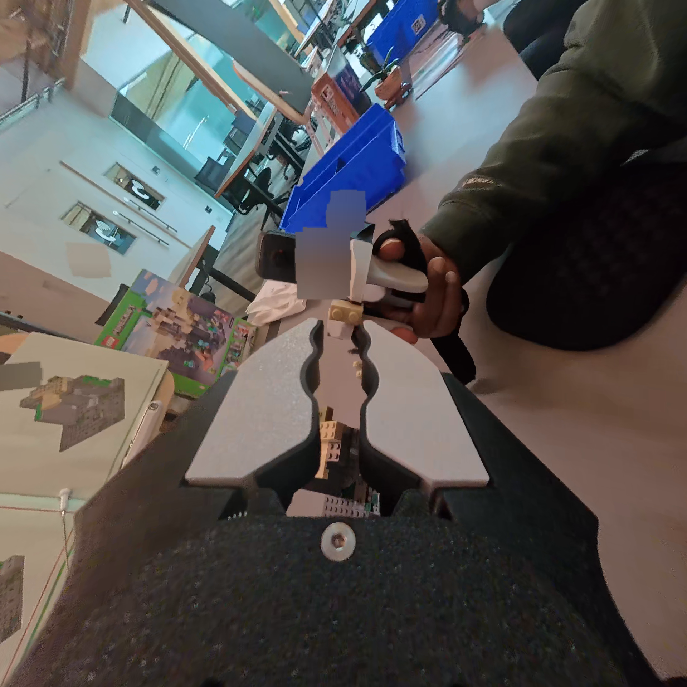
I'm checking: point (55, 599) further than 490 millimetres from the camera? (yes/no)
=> No
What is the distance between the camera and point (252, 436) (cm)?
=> Approximately 7.2 centimetres
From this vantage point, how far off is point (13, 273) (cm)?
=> Approximately 357.5 centimetres
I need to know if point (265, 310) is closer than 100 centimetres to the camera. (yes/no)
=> Yes
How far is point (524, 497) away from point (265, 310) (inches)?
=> Approximately 26.6 inches
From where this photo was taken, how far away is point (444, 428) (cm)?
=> Approximately 7.5 centimetres
